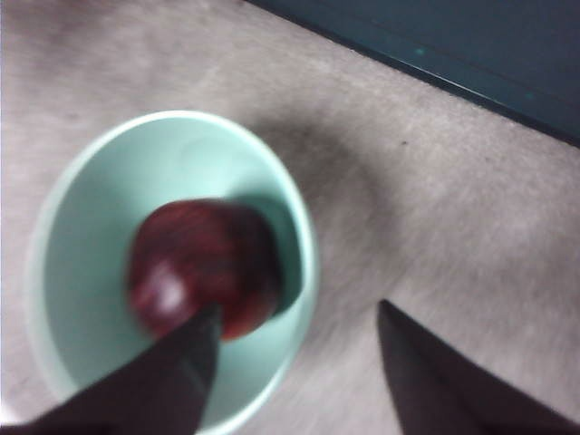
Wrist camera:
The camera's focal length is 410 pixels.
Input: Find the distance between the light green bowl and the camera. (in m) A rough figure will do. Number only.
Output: 0.17
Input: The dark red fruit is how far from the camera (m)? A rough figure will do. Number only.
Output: 0.14
